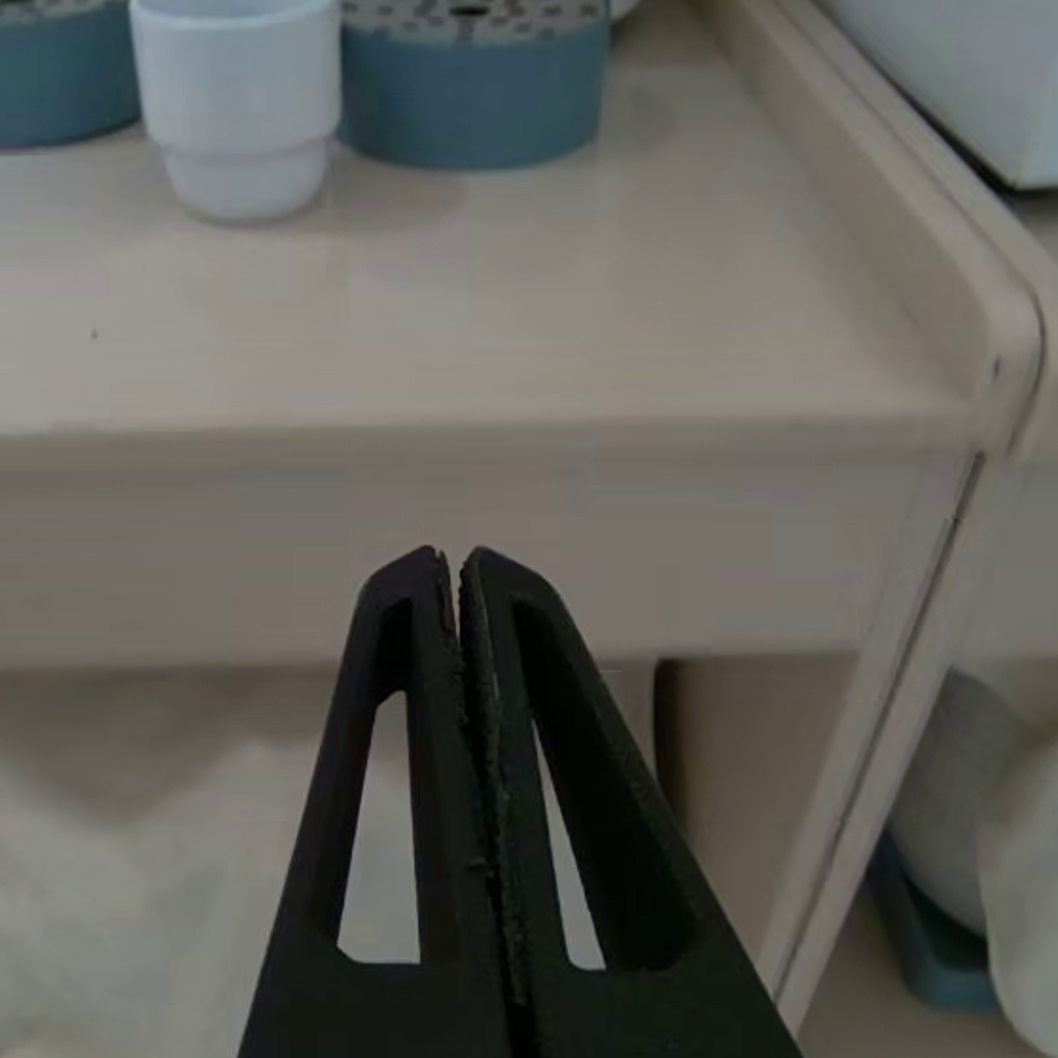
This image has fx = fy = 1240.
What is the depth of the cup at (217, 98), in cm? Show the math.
Actual span: about 7.1 cm
Edges: (141, 98), (339, 98)
Span in the image = 339 - 141 = 198 px
Distance = focal length * actual span / span in the image = 1240 * 7.1 / 198 = 44.5 cm
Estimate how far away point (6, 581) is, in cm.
40.6
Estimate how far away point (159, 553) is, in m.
0.396
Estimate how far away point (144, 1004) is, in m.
0.694
